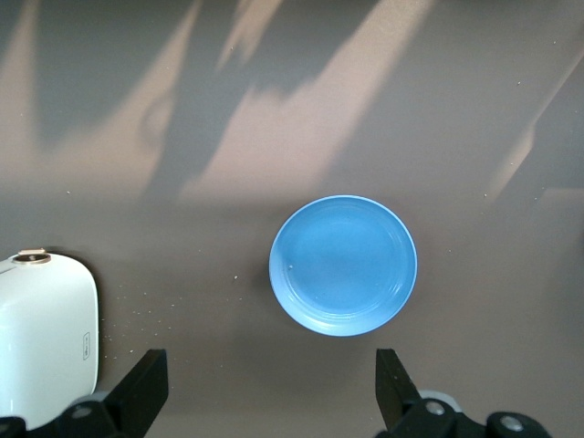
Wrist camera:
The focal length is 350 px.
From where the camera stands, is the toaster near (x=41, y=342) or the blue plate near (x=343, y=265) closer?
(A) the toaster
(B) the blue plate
A
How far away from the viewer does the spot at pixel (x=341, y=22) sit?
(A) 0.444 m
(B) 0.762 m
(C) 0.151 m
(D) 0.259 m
A
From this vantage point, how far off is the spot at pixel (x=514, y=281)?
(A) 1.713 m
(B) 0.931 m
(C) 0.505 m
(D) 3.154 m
C
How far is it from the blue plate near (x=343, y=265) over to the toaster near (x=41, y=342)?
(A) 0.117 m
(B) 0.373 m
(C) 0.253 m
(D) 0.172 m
B
